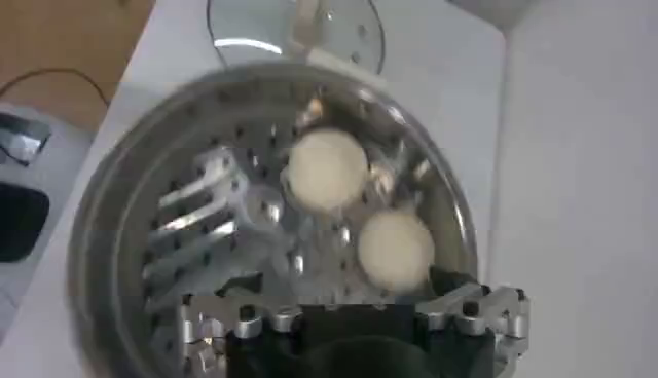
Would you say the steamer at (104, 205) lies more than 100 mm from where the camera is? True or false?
true
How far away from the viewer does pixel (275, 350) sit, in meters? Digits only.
0.109
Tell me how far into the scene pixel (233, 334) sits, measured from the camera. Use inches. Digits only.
4.6
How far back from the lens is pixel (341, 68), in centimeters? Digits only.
30.7
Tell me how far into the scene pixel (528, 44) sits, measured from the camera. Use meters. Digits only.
0.607
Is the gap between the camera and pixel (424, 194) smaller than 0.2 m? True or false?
false
